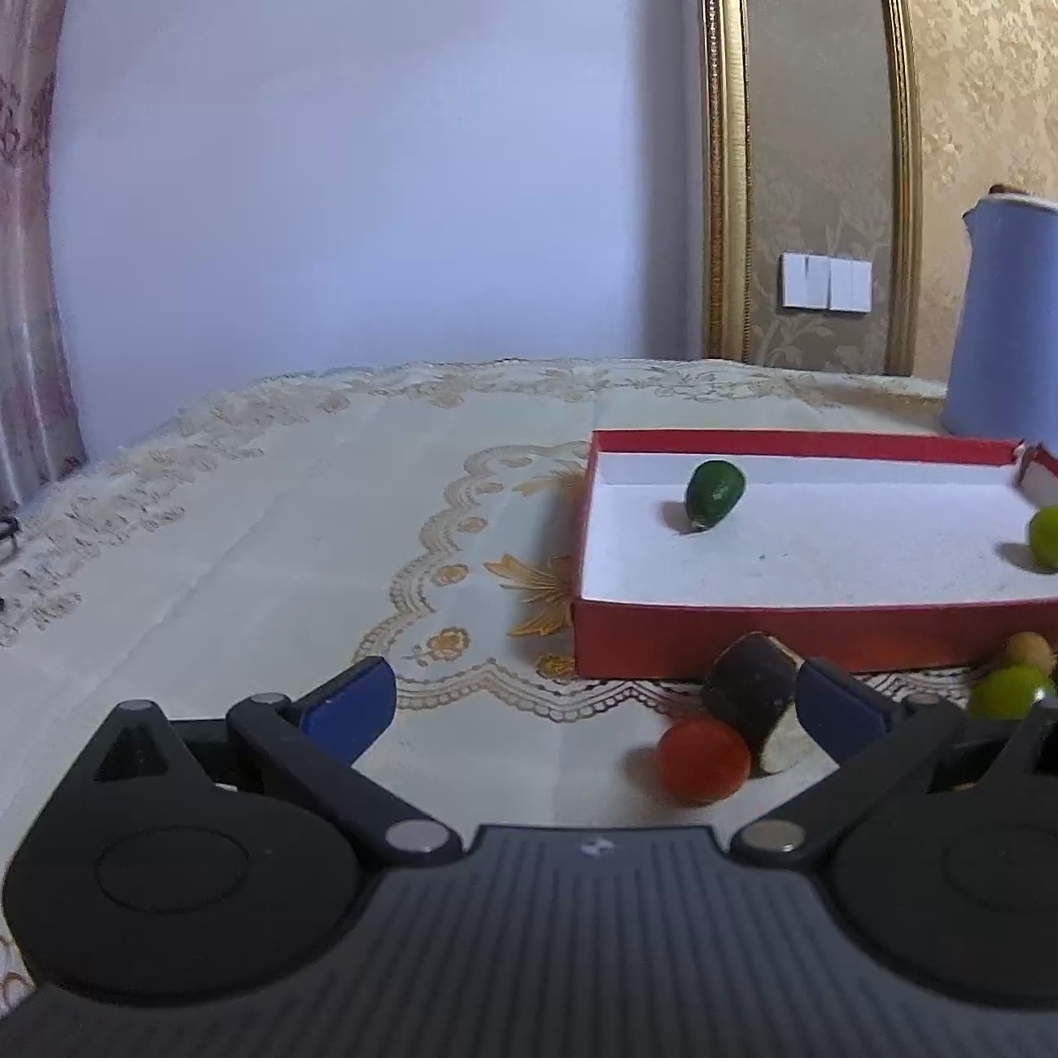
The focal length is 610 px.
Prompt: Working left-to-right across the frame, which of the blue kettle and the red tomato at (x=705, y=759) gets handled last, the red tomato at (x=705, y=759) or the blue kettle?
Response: the blue kettle

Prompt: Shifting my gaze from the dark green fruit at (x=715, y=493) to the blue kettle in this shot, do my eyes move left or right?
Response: right

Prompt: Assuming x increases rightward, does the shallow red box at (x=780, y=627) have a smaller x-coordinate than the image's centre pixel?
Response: no

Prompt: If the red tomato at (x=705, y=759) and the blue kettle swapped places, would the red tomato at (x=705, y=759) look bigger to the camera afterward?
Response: no

